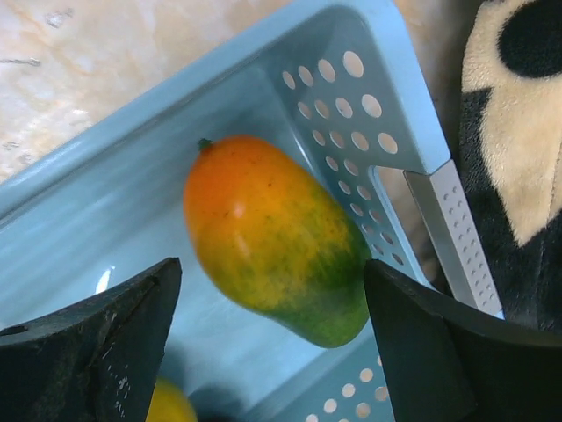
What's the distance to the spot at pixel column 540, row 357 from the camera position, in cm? 5.1cm.
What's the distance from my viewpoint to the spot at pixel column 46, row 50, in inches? 5.3in.
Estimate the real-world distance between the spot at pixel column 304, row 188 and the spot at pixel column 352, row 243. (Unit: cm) 3.3cm.
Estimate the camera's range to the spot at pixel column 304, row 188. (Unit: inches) 5.4in.
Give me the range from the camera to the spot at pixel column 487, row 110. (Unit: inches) 5.9in.
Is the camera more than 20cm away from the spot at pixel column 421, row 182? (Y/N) N.
